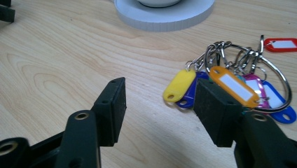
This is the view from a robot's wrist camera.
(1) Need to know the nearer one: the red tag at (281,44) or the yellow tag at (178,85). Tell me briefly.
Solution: The yellow tag is nearer the lens.
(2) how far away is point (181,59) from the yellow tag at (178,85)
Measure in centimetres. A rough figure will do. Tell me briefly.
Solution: Roughly 4 cm.
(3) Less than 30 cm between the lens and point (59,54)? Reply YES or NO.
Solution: YES
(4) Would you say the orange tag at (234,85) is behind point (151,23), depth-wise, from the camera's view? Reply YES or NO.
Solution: NO
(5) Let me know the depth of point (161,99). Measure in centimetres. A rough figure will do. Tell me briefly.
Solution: Depth: 16 cm.
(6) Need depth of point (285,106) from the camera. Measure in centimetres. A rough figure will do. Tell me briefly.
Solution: That's 14 cm.
